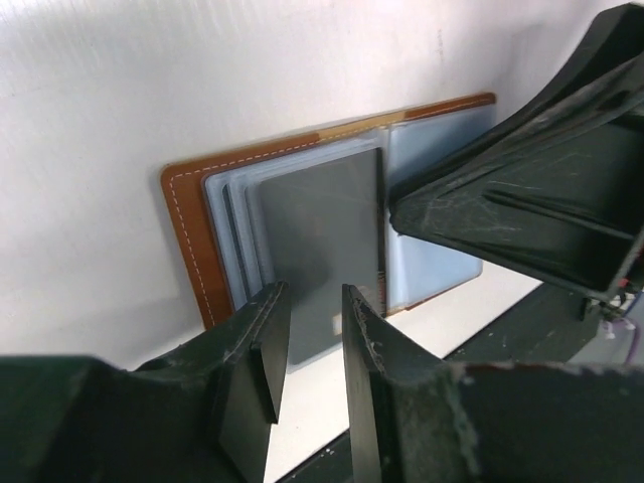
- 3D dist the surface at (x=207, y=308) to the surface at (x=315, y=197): 2.3 inches
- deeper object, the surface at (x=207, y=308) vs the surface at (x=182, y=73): the surface at (x=207, y=308)
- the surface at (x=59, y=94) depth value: 4.0 inches
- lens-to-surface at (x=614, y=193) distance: 5.4 inches
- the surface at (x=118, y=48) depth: 4.1 inches
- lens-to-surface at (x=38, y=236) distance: 4.4 inches
